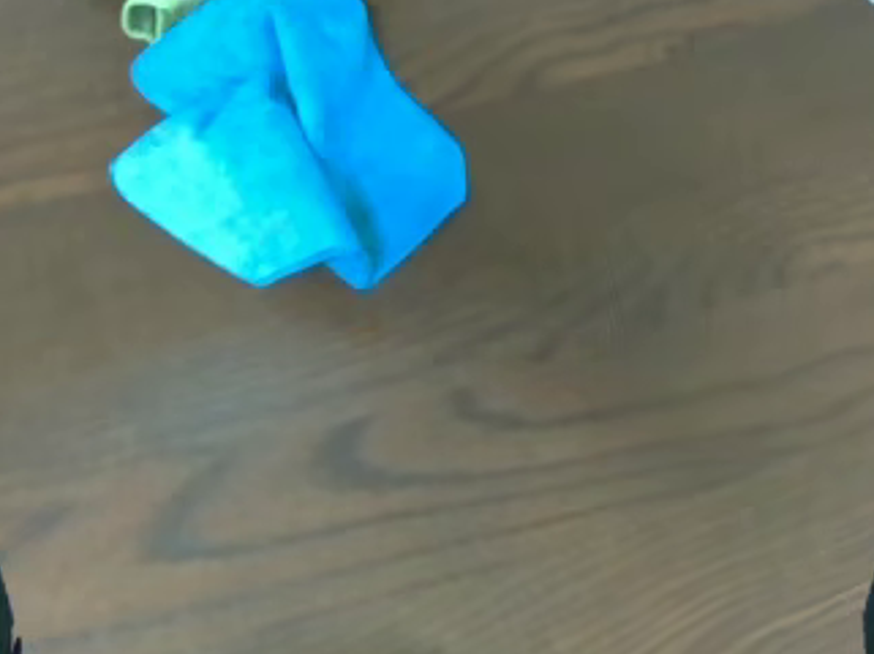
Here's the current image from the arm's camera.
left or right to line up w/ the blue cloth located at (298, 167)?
left
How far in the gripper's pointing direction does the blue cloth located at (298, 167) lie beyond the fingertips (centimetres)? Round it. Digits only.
39
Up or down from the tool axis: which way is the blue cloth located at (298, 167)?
down
